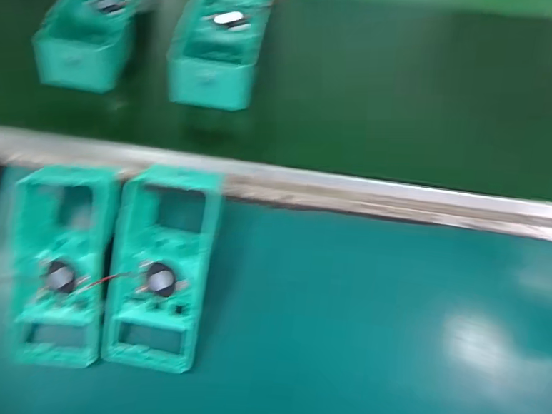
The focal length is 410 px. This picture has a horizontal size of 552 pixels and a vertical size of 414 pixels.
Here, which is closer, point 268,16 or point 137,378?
point 268,16

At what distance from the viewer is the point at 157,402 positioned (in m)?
0.548

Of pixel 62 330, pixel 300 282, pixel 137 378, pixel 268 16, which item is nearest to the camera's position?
pixel 62 330

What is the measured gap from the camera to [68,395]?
0.431 meters

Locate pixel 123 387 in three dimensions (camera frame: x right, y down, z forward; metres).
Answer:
(-0.191, 0.226, 0.497)

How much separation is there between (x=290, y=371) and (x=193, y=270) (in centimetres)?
37.3

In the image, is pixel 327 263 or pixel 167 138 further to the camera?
pixel 327 263

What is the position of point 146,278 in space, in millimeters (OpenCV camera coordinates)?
(-125, 69, 383)

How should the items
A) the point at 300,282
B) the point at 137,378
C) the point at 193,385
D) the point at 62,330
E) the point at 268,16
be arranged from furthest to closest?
the point at 300,282 > the point at 193,385 > the point at 137,378 > the point at 268,16 > the point at 62,330

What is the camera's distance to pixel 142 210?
1.248 ft

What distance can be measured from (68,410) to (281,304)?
1.133 feet

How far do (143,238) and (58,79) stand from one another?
0.222 meters

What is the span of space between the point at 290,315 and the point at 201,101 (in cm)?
39.8

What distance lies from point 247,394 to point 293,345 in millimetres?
106

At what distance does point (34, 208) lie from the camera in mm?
378

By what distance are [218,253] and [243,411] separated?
256mm

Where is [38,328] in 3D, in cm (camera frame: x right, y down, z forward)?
(-23.0, 11.8, 38.1)

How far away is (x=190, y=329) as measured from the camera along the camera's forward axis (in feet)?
1.223

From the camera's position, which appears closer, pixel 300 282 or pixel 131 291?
pixel 131 291

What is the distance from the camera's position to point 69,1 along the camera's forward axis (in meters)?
0.450

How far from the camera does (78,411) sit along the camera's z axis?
1.489 ft

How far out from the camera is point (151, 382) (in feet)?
1.750

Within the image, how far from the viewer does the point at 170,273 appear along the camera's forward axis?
0.381 meters
